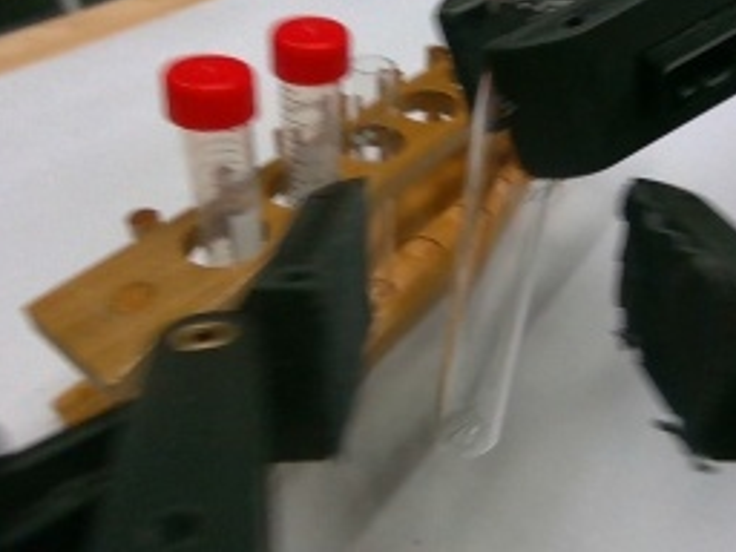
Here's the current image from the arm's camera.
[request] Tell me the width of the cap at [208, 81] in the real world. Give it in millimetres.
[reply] 18 mm
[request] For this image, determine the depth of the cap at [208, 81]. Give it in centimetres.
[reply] 13.9 cm
